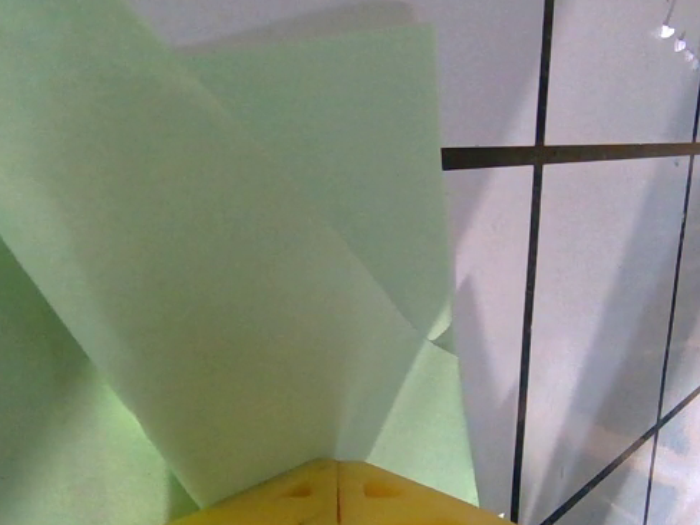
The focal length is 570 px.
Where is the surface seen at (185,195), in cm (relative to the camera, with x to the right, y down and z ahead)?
(-2.0, -0.8, 6.8)

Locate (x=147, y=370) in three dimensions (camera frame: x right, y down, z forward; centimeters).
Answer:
(-2.5, 1.3, 6.8)

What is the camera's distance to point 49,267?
0.059 meters

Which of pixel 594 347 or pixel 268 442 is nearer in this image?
pixel 268 442

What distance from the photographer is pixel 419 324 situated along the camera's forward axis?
0.344 ft

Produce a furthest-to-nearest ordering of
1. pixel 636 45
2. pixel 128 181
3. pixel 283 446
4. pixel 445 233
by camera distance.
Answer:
pixel 636 45 → pixel 445 233 → pixel 283 446 → pixel 128 181

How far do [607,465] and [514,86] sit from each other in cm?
13.2

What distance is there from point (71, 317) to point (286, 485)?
0.039 metres

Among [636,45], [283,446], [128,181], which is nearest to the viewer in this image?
[128,181]

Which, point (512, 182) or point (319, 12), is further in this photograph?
point (512, 182)

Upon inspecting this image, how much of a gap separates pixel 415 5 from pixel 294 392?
0.064m

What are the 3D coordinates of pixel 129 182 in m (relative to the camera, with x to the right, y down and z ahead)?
(-0.025, -0.009, 0.063)

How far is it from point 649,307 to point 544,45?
0.106 metres

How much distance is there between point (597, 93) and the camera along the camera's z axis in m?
0.140

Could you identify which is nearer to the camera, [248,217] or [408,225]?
[248,217]

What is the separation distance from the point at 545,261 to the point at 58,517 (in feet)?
0.365

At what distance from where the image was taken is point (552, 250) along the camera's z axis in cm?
13.6

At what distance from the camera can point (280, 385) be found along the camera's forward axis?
8.2cm

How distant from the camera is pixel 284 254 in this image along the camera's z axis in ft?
0.260

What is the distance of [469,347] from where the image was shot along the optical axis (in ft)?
0.387

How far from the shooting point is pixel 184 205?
0.068m

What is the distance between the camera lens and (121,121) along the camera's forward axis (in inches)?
2.44

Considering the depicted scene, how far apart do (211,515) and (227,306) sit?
27 millimetres
